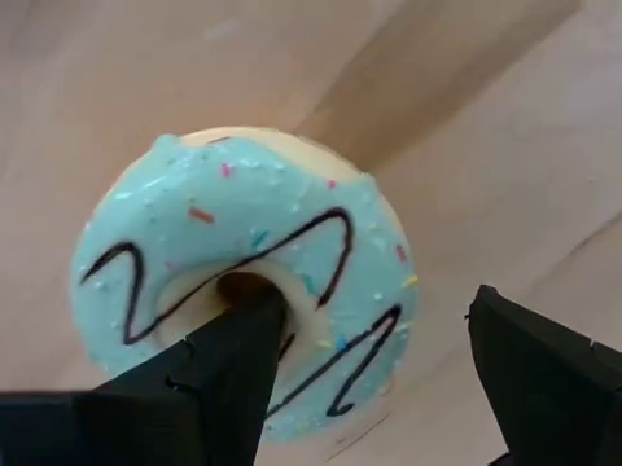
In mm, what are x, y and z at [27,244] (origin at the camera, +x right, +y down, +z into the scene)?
(-85, 3, 132)

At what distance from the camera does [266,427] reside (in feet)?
0.350

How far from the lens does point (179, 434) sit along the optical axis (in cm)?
5.2

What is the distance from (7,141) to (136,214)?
0.063 meters

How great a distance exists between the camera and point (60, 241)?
0.430 ft

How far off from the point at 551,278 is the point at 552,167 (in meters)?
0.036

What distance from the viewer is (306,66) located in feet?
0.350

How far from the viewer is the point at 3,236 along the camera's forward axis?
0.432ft

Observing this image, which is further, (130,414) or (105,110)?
(105,110)

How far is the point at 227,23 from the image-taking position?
0.104 m

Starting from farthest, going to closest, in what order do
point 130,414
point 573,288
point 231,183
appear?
1. point 573,288
2. point 231,183
3. point 130,414

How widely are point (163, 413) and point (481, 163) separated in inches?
3.88

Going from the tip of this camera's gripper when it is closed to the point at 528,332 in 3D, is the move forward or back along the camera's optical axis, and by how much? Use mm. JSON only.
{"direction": "back", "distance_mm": 33}

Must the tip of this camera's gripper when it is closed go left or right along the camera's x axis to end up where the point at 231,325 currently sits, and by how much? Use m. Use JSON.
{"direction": "left", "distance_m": 0.034}

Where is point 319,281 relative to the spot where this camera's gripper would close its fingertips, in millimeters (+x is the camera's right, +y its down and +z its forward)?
(-17, -10, -20)

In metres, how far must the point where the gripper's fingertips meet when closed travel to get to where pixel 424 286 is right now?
0.026

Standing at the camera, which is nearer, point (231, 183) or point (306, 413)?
point (231, 183)

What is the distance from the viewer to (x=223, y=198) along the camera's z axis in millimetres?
83

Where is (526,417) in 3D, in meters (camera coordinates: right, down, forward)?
(0.041, 0.035, 0.075)

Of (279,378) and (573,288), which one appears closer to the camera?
(279,378)

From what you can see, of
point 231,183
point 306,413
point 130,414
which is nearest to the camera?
point 130,414

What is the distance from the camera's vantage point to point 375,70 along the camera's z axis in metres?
0.106

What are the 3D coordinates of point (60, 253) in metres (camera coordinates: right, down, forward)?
(-0.076, 0.006, 0.133)

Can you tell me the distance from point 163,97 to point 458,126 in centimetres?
7.8

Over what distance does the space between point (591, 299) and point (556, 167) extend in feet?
0.154

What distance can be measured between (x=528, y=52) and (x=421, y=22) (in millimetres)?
28

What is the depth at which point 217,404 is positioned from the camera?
2.53 inches
